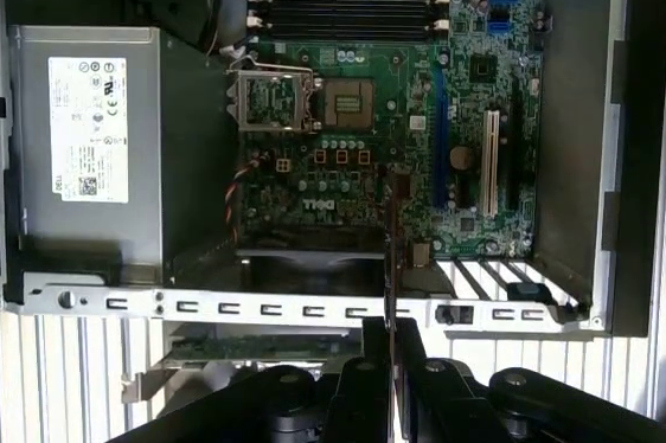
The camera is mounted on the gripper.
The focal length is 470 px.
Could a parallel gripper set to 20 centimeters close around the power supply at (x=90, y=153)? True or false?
True
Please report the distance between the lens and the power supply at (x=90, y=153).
25.3 centimeters
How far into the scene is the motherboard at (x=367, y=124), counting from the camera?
38.7 centimeters
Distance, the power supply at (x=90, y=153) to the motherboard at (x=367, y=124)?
20.7 centimeters
